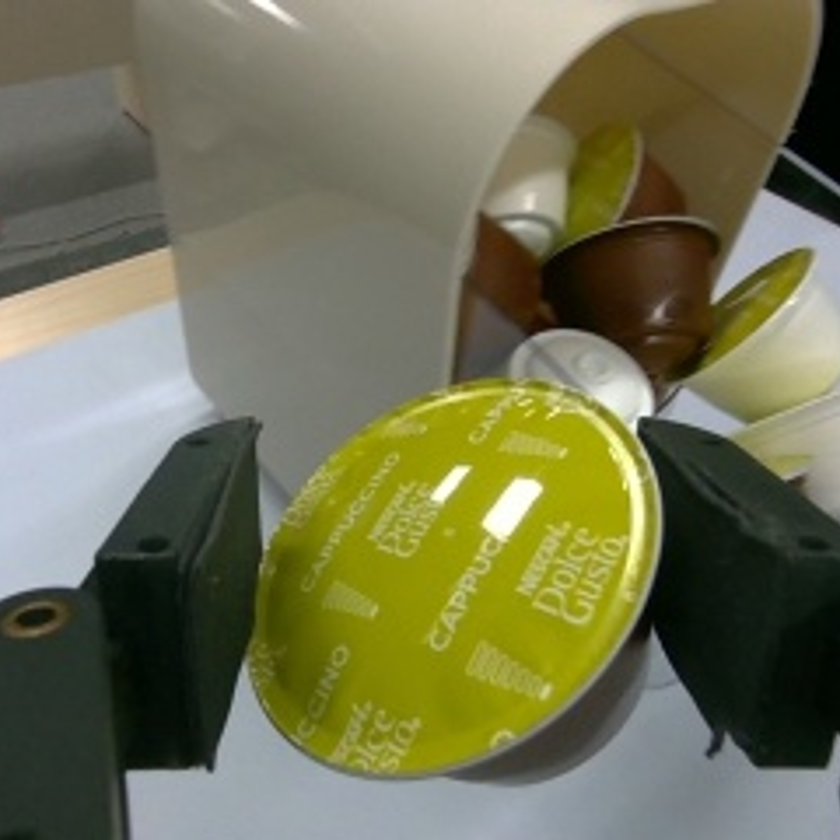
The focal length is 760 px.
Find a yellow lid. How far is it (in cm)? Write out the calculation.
Position in the image: (460, 565)
Endpoints: (292, 738), (613, 416)
Apparent span = sqrt((613 - 292)**2 + (738 - 416)**2) = 455 px
Physical span ~ 5.2 cm
Distance = focal length * physical span / apparent span = 760 * 5.2 / 455 = 8.7 cm
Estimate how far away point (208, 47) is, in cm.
20.6
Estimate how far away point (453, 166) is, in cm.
15.0
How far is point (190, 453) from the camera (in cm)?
9.1
